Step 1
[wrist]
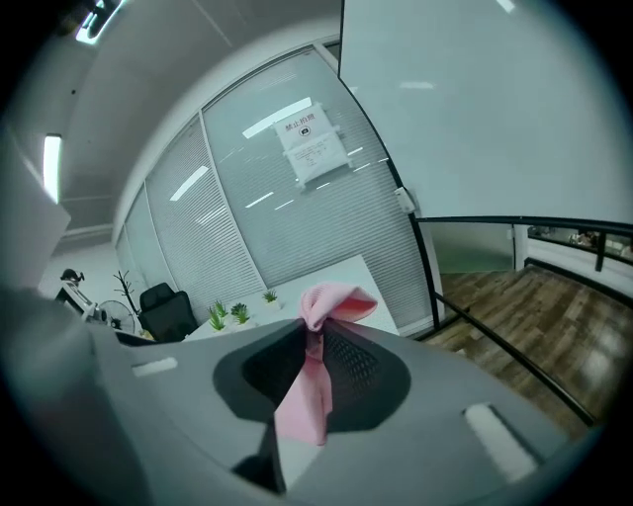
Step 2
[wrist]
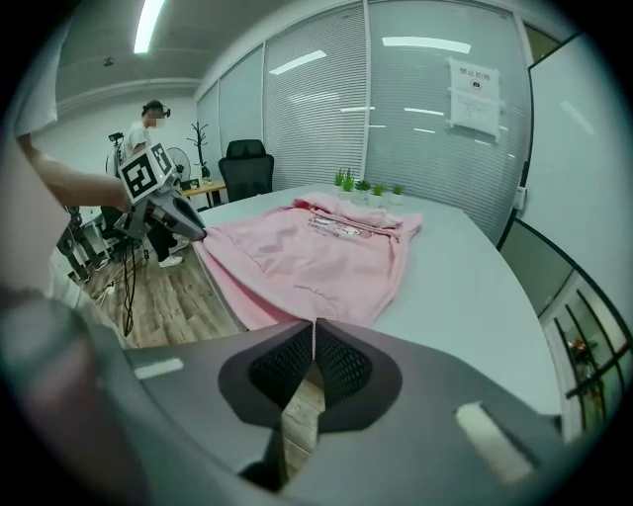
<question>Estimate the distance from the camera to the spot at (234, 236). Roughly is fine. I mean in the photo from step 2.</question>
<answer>277 millimeters.</answer>
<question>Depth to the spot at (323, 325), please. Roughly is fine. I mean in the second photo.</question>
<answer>96 millimeters.</answer>
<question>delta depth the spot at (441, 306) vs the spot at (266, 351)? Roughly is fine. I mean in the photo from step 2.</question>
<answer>96 millimeters.</answer>
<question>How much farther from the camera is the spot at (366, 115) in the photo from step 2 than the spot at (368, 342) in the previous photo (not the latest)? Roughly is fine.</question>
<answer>714 millimeters.</answer>
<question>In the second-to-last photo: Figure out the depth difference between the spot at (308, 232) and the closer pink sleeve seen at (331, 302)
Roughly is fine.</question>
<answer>803 millimeters.</answer>
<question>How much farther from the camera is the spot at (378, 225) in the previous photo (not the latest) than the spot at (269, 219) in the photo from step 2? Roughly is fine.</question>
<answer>451 millimeters.</answer>
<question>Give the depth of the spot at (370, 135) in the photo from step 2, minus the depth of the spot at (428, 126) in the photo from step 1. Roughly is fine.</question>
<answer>545 millimeters.</answer>
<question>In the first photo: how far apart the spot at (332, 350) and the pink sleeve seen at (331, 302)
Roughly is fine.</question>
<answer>35 millimeters.</answer>
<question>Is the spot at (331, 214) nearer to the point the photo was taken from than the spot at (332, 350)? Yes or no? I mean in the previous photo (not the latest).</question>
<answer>No.</answer>
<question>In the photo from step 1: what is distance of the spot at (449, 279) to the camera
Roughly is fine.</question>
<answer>1209 millimeters.</answer>
